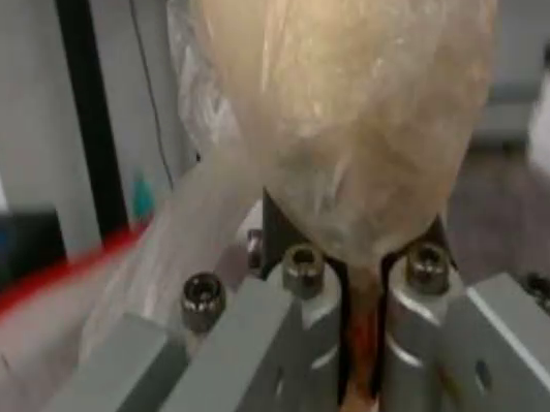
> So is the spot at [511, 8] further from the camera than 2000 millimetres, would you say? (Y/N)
Y.
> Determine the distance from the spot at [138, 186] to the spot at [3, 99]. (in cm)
Around 32 centimetres.
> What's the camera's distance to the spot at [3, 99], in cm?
Around 79 centimetres.
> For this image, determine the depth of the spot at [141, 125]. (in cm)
Around 117 centimetres.
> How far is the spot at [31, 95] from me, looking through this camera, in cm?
Around 84 centimetres.
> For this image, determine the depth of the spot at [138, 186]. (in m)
Around 1.07 metres.
